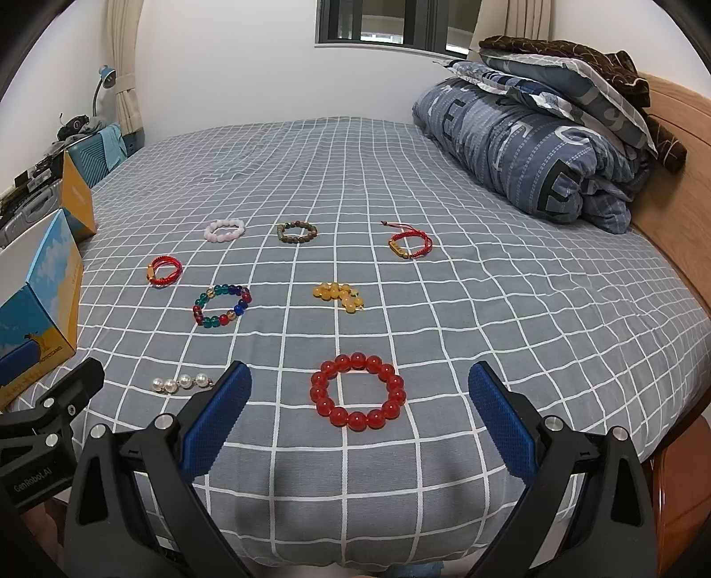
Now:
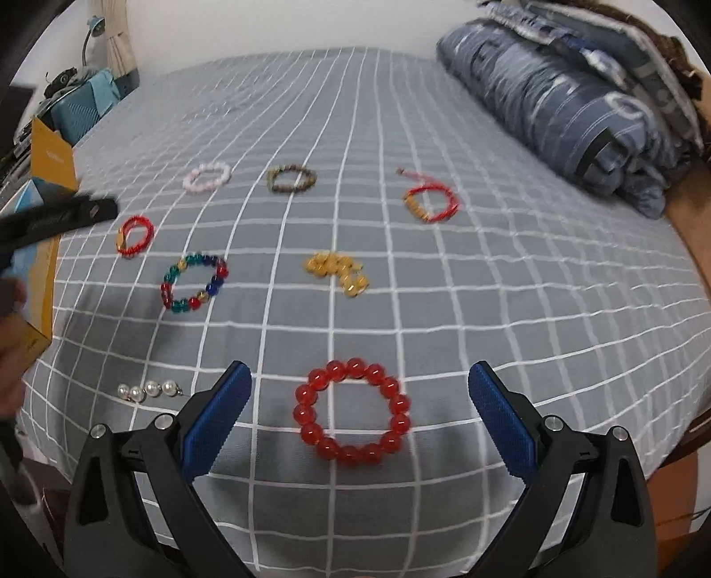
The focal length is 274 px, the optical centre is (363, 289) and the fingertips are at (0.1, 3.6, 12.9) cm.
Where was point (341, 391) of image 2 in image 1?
[347, 377]
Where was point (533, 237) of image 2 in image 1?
[499, 261]
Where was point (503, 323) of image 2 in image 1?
[477, 325]
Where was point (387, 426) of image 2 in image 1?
[386, 399]
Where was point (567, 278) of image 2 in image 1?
[532, 288]
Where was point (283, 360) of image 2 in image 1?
[300, 357]
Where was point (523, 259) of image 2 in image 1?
[491, 278]
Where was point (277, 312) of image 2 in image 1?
[293, 325]
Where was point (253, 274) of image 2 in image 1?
[272, 300]
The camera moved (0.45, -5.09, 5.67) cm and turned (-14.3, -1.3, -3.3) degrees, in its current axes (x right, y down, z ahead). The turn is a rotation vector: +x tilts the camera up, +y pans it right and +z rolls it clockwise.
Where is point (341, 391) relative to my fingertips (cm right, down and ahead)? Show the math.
Match in image 1: (347, 377)
Lens distortion: small
Corrected for the turn = (347, 377) rotated by (14.3, 1.3, 3.3) degrees = (351, 305)
Shift in y = 305 − 391 = -86 px
Pixels from centre = 305 − 289 = 16 px
Depth = (focal length × move down − pixels from centre × move ahead) ÷ shift = (274 × (-5.09) − 16 × 5.67) ÷ (-86) = (-1394.66 − 90.72) ÷ (-86) = -1485.38 ÷ (-86) = 17.3 cm
Right of the camera ≈ -1.5 cm
Down from the camera ≈ 6.7 cm
From the fingertips = (right, down, depth) − fingertips = (-1.5, 6.7, 17.3) − (0.1, 3.6, 12.9) = (-1.6, 3.1, 4.4) cm
Between the fingers? no
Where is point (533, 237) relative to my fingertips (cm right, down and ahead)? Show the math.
Match in image 1: (499, 261)
Lens distortion: too large to triangulate
Estimated depth ≈ 26.6 cm
Right of the camera ≈ 19.5 cm
Down from the camera ≈ -6.0 cm
From the fingertips = (right, down, depth) − fingertips = (19.5, -6.0, 26.6) − (0.1, 3.6, 12.9) = (19.4, -9.6, 13.7) cm
Between the fingers? no
